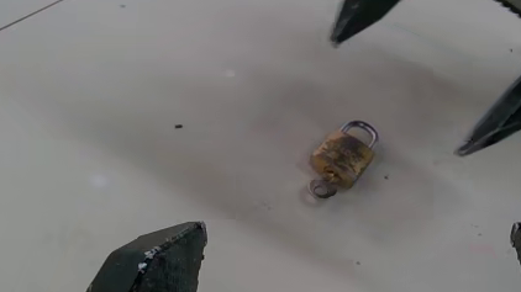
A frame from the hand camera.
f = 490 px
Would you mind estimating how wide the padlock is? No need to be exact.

22 mm

